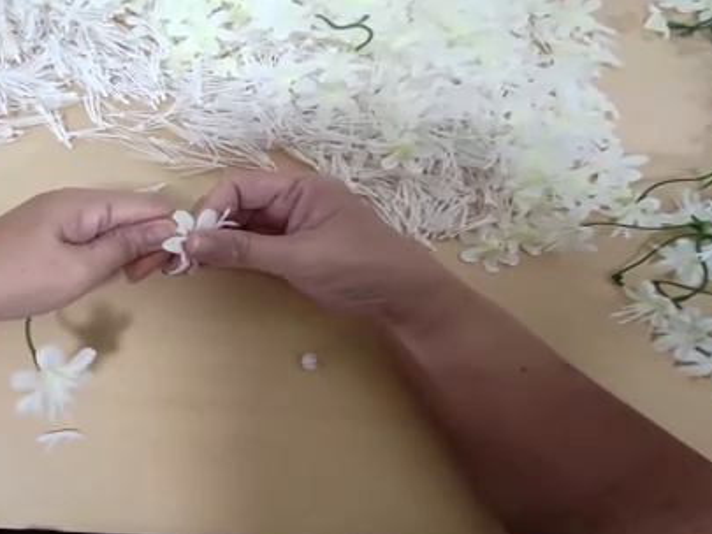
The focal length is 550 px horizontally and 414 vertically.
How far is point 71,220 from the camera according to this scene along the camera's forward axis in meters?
0.177

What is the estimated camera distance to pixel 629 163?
1.274ft

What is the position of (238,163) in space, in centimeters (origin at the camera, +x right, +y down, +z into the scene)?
(-5.9, -7.1, 28.3)

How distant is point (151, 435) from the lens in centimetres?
23.0

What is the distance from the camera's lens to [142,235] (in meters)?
0.199

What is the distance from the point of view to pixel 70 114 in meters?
0.255

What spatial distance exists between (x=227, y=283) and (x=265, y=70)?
5.90 inches

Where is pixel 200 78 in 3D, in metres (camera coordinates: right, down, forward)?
(-0.078, -0.130, 0.273)

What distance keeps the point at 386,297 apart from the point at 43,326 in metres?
0.146

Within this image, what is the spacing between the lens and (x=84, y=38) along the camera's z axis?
25.7 cm

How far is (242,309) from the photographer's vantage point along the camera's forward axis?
0.261 m

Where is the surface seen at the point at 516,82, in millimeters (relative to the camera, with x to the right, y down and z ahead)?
(91, -150, 383)

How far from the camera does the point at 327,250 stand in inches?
8.54

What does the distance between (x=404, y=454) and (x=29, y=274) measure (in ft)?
0.646

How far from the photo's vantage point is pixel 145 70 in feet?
0.888
